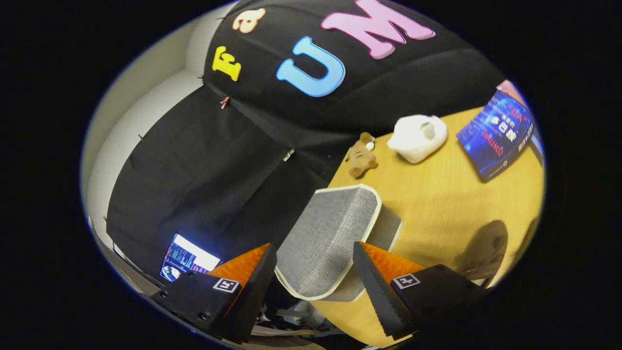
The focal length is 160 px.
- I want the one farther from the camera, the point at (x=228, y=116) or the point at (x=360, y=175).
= point at (x=228, y=116)
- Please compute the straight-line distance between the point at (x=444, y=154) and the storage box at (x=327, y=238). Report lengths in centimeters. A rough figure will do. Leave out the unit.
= 43
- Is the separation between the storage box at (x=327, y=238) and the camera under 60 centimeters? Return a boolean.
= True
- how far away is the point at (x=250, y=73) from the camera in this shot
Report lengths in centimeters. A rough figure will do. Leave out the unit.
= 70
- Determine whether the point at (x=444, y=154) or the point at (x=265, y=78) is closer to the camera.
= point at (x=444, y=154)
